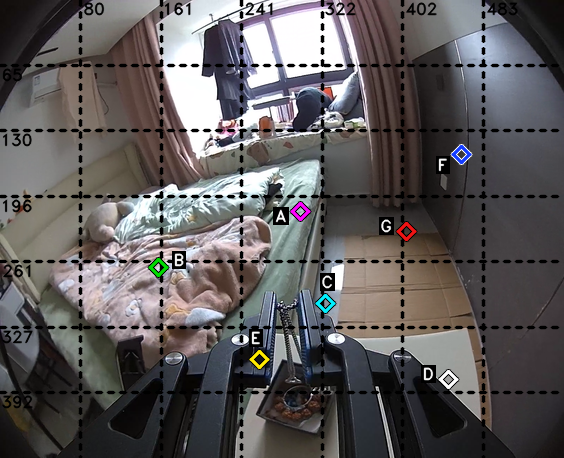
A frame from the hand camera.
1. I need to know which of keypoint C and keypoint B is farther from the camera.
Keypoint C.
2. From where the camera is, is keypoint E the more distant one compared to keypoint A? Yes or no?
No.
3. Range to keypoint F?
About 29.1 inches.
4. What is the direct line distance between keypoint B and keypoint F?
About 54.7 inches.
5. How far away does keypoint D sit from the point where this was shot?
About 9.8 inches.
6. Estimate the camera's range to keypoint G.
About 51.5 inches.
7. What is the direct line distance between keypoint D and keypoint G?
About 48.2 inches.
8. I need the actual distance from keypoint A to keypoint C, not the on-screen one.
About 18.3 inches.
